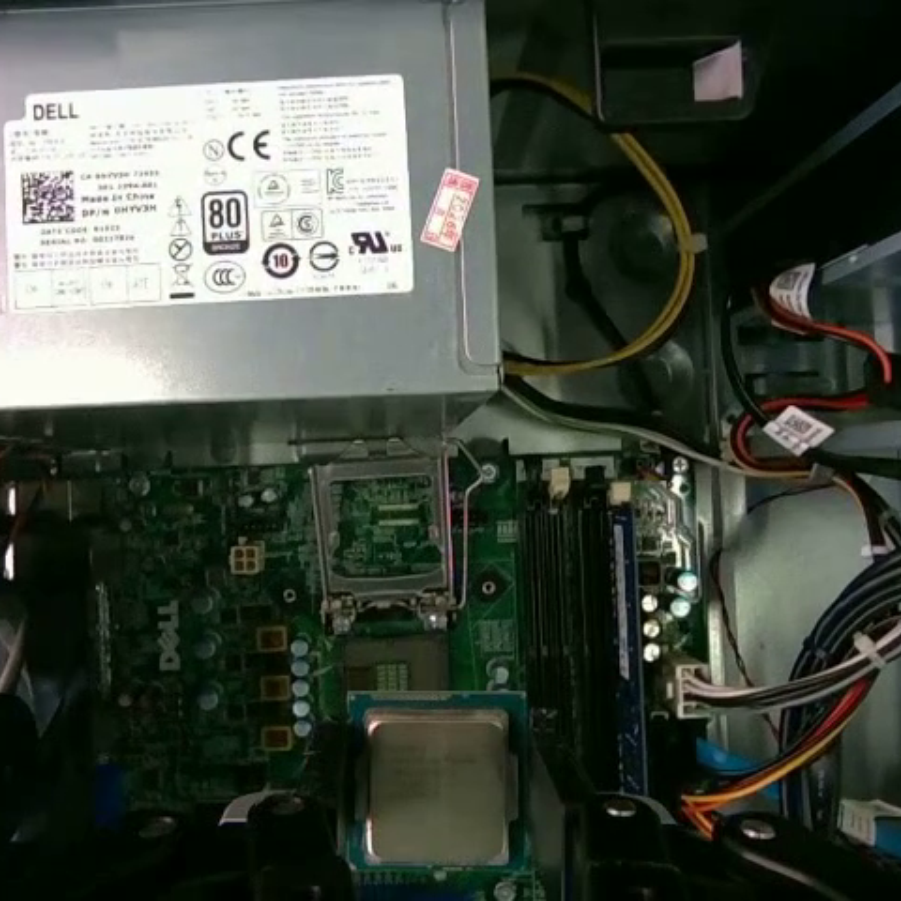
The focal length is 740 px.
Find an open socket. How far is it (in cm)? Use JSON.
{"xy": [381, 532], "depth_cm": 28.3}
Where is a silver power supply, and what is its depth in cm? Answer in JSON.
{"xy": [154, 209], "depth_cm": 14.2}
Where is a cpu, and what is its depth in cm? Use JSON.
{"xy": [434, 781], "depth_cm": 15.3}
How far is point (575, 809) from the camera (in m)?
0.110
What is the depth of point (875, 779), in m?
0.294
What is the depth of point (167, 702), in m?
0.280
